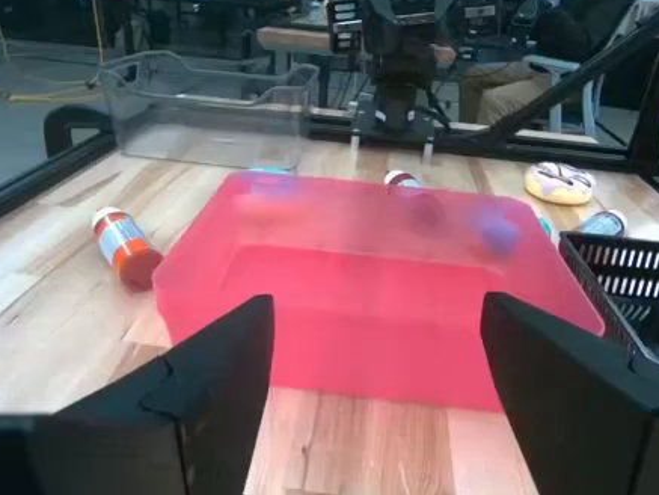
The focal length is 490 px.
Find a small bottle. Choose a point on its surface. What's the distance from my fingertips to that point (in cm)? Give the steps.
Where the fingertips would meet: at (386, 315), depth ≈ 11.0 cm
Small bottle: at (131, 255), depth ≈ 35.7 cm
Forward = object depth - fingertip depth = 35.7 - 11.0 = 24.7 cm
Right of the fingertips ≈ -16.3 cm
Down from the fingertips ≈ 0.0 cm
Straight-line distance = √(forward² + right² + down²) = √(24.7² + (-16.3)² + 0.0²) = 29.6 cm
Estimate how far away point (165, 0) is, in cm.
461.6
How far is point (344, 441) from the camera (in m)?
0.267
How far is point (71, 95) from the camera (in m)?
3.875
